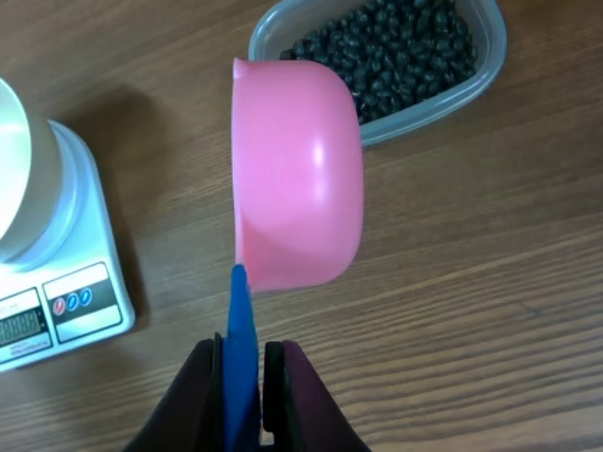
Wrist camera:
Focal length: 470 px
If a crop mistakenly cut the display out of the photo, which half was kept, left or right? Format: JSON
Answer:
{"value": "right"}
Drag the display horizontally toward the nearest side edge of the frame. Which of its sides is at the back, left or right? Format: JSON
Answer:
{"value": "right"}
